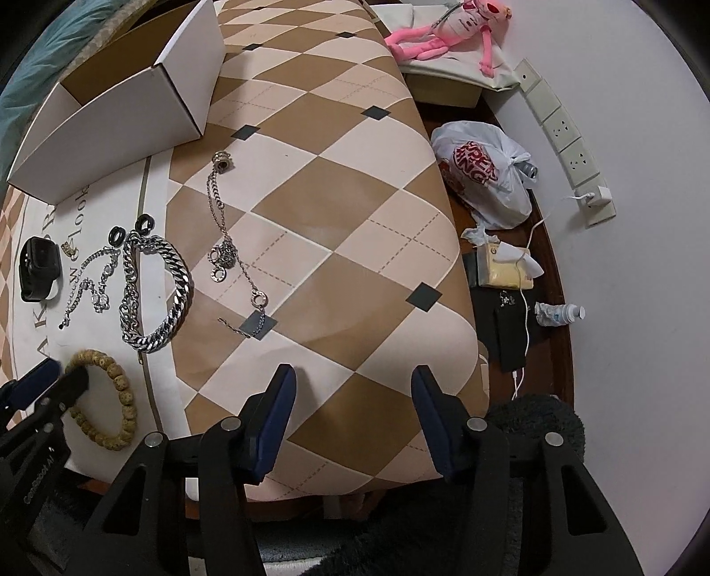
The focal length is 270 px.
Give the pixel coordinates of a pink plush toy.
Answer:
(443, 31)

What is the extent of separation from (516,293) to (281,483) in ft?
2.12

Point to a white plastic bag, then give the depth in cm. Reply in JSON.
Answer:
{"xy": [483, 177], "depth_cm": 46.2}

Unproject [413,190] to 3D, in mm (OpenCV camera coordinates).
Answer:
(34, -62, 141)

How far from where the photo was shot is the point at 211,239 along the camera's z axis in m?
0.13

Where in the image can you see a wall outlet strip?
[568,146]

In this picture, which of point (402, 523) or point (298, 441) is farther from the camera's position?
point (402, 523)

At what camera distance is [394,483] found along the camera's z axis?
126 mm

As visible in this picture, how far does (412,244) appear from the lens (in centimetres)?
13.8

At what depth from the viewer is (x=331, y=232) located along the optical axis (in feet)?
0.45

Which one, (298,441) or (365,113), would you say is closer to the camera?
(298,441)

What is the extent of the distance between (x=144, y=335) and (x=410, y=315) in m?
0.15

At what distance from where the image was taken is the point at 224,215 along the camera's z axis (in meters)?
0.13

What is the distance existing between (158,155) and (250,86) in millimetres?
82

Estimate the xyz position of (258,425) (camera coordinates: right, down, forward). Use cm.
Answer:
(-3.0, 3.9, 7.6)

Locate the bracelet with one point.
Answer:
[105, 398]

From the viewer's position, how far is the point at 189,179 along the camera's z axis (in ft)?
0.44

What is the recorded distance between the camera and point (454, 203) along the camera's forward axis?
0.61 meters

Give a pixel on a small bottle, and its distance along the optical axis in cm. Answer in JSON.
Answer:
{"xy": [559, 312], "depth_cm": 49.6}

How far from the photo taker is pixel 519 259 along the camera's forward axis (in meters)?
0.49

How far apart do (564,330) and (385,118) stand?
67.9cm

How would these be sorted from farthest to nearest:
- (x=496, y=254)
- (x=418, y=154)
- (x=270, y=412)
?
(x=496, y=254) → (x=418, y=154) → (x=270, y=412)
